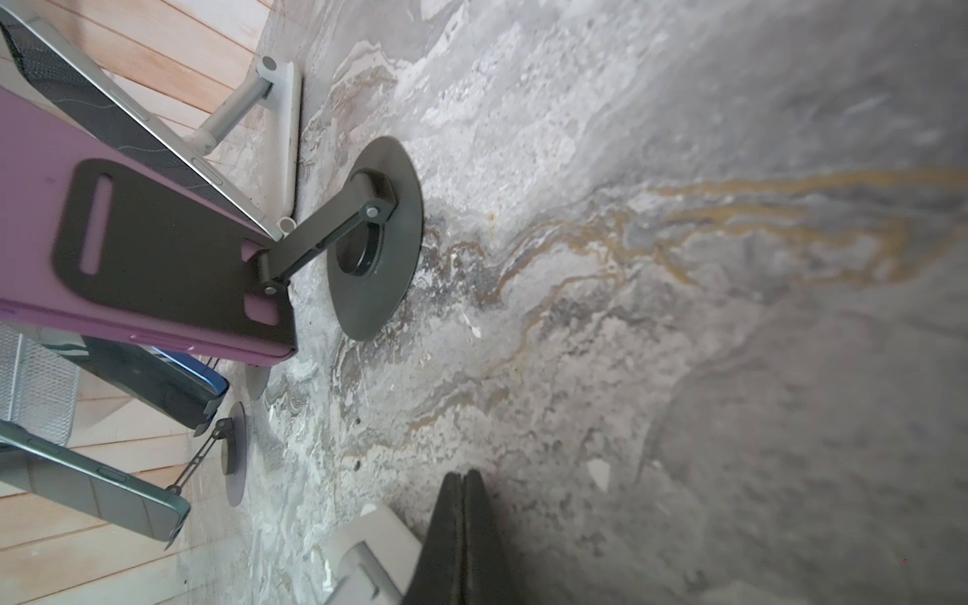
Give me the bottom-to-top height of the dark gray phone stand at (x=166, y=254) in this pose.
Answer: 9.1 cm.
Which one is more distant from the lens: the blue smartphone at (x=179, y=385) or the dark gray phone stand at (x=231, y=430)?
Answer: The dark gray phone stand.
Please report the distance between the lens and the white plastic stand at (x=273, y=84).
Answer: 25.1 cm.
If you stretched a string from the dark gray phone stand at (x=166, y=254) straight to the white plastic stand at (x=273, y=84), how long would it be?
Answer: 18.8 cm.
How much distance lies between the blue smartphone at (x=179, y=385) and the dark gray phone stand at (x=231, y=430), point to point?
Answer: 11.6 cm.
